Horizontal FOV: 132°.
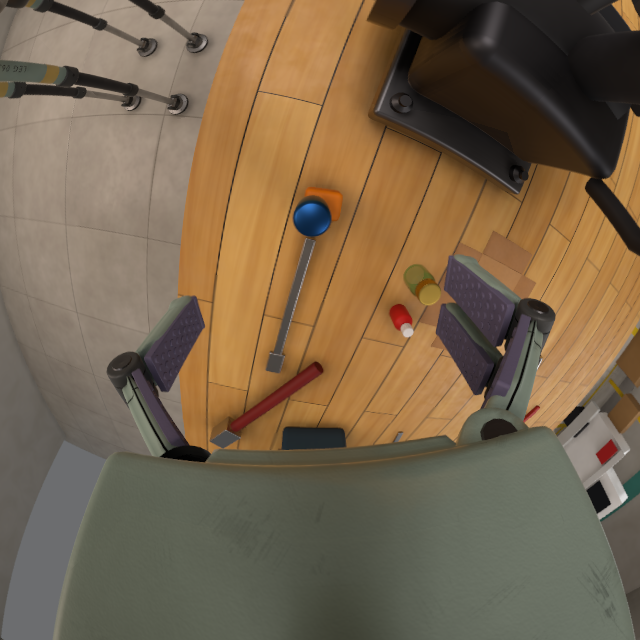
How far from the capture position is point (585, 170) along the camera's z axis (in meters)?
0.179

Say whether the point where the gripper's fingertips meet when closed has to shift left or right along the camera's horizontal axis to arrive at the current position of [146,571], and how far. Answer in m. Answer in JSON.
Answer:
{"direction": "left", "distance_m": 0.023}

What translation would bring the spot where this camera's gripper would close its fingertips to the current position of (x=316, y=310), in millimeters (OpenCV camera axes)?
(-7, -9, 386)

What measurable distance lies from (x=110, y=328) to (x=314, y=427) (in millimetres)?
1508

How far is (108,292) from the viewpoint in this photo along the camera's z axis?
4.191ft

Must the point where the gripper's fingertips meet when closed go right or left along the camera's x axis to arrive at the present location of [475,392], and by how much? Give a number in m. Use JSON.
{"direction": "right", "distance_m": 0.064}

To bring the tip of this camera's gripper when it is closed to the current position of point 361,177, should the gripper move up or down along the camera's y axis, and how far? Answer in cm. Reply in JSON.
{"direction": "up", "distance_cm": 21.1}

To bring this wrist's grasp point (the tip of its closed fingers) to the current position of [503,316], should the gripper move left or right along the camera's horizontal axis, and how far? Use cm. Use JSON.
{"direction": "right", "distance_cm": 6.2}

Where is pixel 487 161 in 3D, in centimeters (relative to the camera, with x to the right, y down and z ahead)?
(25.5, -24.2, 32.1)

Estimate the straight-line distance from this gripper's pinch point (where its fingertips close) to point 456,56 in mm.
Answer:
252

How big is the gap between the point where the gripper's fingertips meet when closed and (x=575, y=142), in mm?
306

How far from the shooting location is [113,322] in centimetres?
138.9

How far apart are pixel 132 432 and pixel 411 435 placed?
99.16 inches

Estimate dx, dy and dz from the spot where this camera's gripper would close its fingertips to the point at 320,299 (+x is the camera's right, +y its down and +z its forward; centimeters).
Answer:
(0.0, -2.9, 37.3)

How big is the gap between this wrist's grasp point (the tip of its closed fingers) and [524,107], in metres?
0.272

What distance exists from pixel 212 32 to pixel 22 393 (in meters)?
3.238

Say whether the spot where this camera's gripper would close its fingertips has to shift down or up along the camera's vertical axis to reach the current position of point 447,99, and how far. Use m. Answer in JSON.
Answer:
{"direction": "up", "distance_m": 0.258}

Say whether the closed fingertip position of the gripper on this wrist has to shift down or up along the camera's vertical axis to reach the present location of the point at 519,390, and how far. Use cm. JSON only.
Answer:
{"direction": "down", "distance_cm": 2.4}

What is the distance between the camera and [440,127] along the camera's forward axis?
29.8 centimetres

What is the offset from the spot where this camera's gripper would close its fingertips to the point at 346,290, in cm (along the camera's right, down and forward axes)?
(4.7, -4.5, 36.5)
